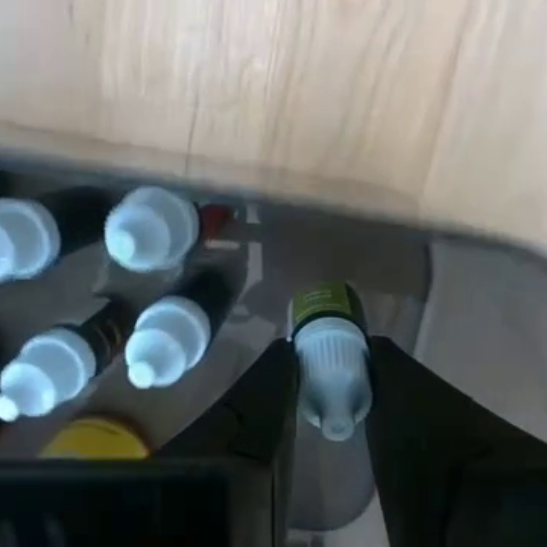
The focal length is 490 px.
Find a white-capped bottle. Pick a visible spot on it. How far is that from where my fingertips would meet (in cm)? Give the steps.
Where the fingertips would meet: pixel (332, 364), depth ≈ 11.0 cm
White-capped bottle: pixel (11, 240), depth ≈ 10.8 cm
Ahead = object depth - fingertip depth = 10.8 - 11.0 = -0.2 cm
Right of the fingertips ≈ -7.1 cm
Down from the fingertips ≈ -2.7 cm
Straight-line distance = sqrt(ahead^2 + right^2 + down^2) = sqrt((-0.2)^2 + (-7.1)^2 + (-2.7)^2) = 7.6 cm
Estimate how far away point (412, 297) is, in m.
0.149
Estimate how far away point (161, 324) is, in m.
0.114
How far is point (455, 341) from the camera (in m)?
0.152
